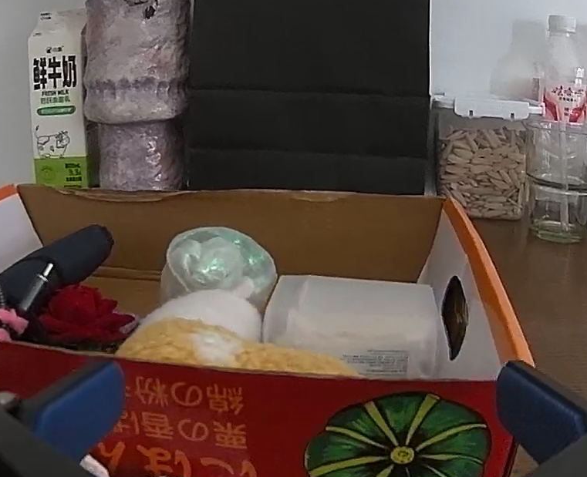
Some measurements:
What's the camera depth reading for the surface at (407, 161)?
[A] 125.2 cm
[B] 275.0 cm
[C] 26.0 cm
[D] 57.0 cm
D

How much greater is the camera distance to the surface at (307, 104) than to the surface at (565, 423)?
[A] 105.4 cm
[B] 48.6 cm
B

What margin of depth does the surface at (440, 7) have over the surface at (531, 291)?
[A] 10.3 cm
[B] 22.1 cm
B

